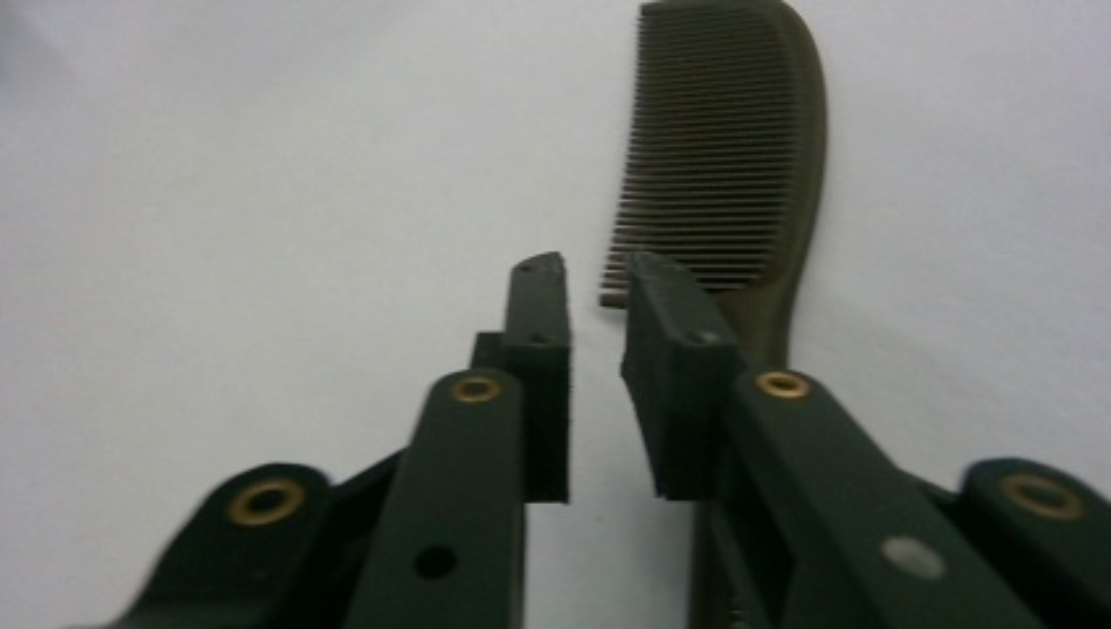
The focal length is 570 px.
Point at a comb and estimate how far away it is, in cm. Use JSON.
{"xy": [727, 145], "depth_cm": 15.6}
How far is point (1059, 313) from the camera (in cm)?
12.5
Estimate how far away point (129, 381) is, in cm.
17.7
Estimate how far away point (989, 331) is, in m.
0.13
